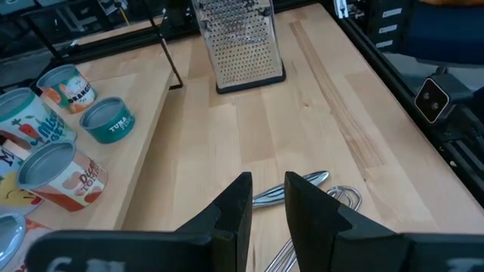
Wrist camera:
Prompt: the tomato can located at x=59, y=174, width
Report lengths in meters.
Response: 0.061 m

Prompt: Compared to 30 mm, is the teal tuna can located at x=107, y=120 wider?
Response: Yes

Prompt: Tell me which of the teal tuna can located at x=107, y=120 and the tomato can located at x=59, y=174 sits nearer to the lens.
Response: The tomato can

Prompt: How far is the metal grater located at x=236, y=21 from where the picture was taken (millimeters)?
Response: 359 mm

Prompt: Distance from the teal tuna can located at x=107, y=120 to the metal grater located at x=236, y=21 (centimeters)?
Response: 23.4 cm

